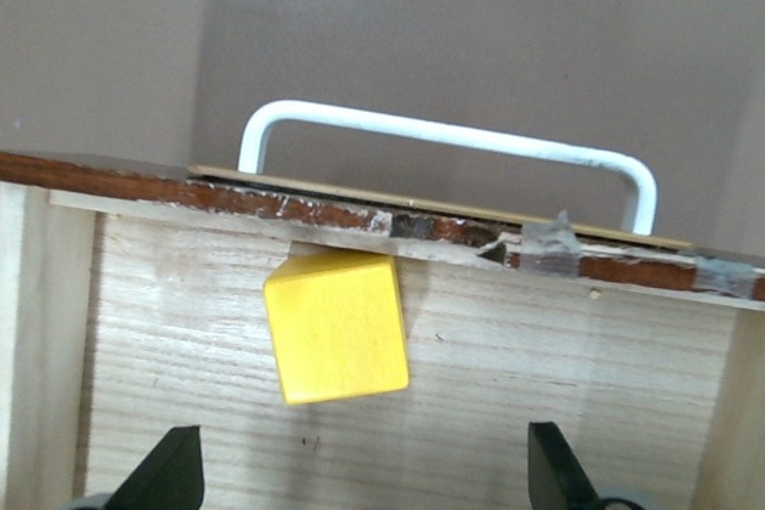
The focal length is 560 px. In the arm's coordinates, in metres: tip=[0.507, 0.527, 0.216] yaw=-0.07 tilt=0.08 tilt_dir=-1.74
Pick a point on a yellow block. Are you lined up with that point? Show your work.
Yellow block: at (333, 302)
Where the gripper would land: (372, 368)
Offset right in the image ~ -0.014 m
Offset up in the image ~ 0.025 m
Image right, in the arm's axes = (cos(yaw), sin(yaw)) = (cos(-0.07), sin(-0.07)) = (0.998, -0.070)
Image up, in the arm's axes = (-sin(yaw), cos(yaw)) = (0.070, 0.998)
Move = offset right * image right + offset up * image up = -0.014 * (0.998, -0.070) + 0.025 * (0.070, 0.998) = (-0.012, 0.026) m
Target = tip + move = (0.507, 0.527) + (-0.012, 0.026) = (0.495, 0.553) m
Distance to move = sqrt((-0.012)**2 + 0.026**2) = 0.029 m
Lined up (within 0.02 m)? 0.029 >= 0.02, so no
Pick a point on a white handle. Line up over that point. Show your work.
White handle: at (288, 109)
Where the gripper would land: (372, 368)
Offset right in the image ~ -0.032 m
Offset up in the image ~ 0.095 m
Image right, in the arm's axes = (cos(yaw), sin(yaw)) = (cos(-0.07), sin(-0.07)) = (0.998, -0.070)
Image up, in the arm's axes = (-sin(yaw), cos(yaw)) = (0.070, 0.998)
Move = offset right * image right + offset up * image up = -0.032 * (0.998, -0.070) + 0.095 * (0.070, 0.998) = (-0.025, 0.097) m
Target = tip + move = (0.507, 0.527) + (-0.025, 0.097) = (0.482, 0.624) m
Distance to move = sqrt((-0.025)**2 + 0.097**2) = 0.100 m
Lined up to begin with (within 0.02 m)? 0.100 >= 0.02, so no
